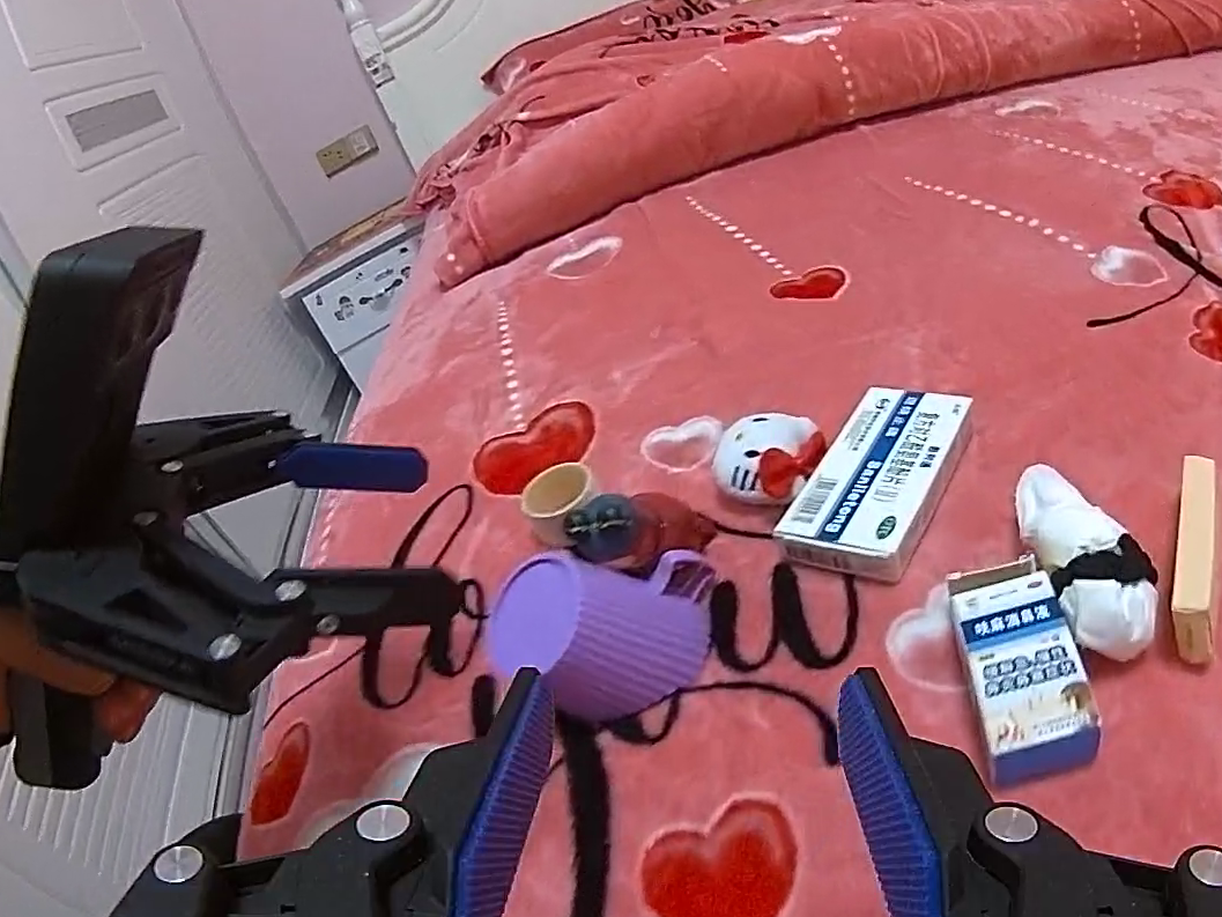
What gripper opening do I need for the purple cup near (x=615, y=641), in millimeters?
61 millimeters.
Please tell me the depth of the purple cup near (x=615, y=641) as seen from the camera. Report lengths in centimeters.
26.3 centimeters.
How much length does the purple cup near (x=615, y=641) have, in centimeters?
9.2 centimeters.
